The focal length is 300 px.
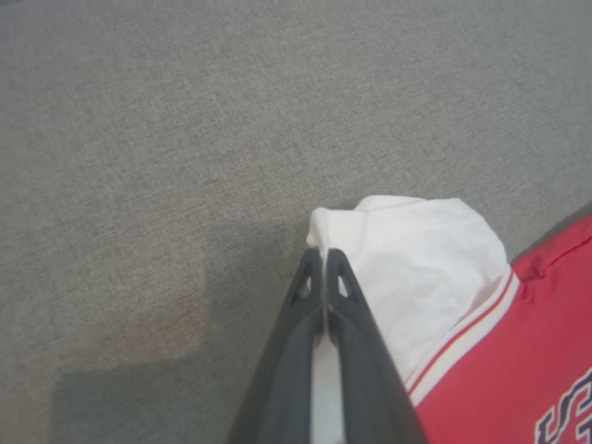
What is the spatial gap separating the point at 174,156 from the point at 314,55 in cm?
9.8

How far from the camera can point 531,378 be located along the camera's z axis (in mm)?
150

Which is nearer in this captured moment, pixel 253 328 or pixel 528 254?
pixel 253 328

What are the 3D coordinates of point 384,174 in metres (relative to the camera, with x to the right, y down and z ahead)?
(0.050, -0.027, 0.167)

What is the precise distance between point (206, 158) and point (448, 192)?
13.6 cm

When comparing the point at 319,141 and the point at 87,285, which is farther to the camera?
the point at 319,141

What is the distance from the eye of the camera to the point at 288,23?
0.179 m

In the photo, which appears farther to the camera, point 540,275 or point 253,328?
point 540,275

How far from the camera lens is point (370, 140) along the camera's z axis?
170 millimetres

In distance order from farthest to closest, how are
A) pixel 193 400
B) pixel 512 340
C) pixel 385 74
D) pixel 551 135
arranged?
pixel 551 135
pixel 385 74
pixel 512 340
pixel 193 400

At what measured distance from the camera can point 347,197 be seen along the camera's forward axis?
0.522ft

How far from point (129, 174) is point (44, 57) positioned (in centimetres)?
7.0

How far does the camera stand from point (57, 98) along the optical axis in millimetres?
145

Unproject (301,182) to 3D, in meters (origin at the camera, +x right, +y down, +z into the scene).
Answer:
(0.003, -0.020, 0.156)

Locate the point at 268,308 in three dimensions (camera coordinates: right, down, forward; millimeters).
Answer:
(-12, 40, 139)

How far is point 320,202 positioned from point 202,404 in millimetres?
105

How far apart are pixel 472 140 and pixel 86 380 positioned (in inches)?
9.35

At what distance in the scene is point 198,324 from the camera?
132 mm

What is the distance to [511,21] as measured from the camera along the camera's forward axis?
0.228m

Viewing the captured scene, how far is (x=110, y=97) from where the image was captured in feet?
0.490

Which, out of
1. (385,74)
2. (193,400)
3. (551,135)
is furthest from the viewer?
(551,135)

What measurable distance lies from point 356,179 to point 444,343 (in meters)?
0.096

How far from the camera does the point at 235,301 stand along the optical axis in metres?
0.137
